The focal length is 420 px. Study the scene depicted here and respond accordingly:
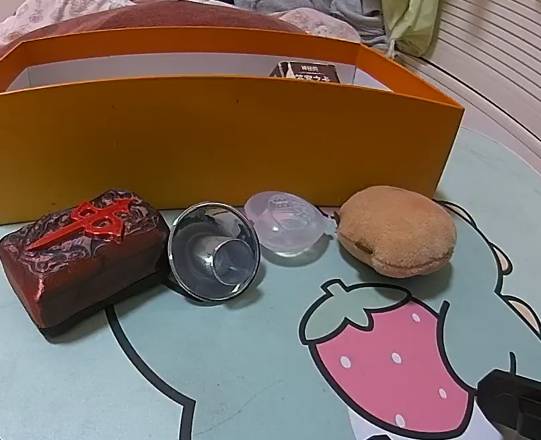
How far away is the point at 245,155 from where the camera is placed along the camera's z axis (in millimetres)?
185

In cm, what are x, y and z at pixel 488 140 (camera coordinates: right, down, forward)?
(23.7, -9.7, 39.9)

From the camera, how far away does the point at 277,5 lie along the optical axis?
106.7cm

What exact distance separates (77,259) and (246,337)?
63 millimetres

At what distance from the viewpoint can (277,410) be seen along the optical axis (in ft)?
0.387

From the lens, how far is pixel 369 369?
0.450 ft

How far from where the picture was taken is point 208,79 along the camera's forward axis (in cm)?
15.8

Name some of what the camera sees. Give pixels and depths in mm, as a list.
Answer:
- cartoon strawberry (391, 368): 139 mm
- orange box (209, 152): 179 mm

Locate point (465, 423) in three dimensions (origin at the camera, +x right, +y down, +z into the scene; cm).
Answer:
(7.4, 6.6, 12.5)

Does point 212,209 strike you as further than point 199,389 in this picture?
Yes

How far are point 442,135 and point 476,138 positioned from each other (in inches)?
9.01

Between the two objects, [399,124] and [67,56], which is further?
[67,56]

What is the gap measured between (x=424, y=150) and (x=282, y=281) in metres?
0.109

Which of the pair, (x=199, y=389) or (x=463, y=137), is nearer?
(x=199, y=389)

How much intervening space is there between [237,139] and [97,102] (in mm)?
61

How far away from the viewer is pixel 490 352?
155 millimetres

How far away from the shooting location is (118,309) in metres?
0.140

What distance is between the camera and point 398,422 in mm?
121
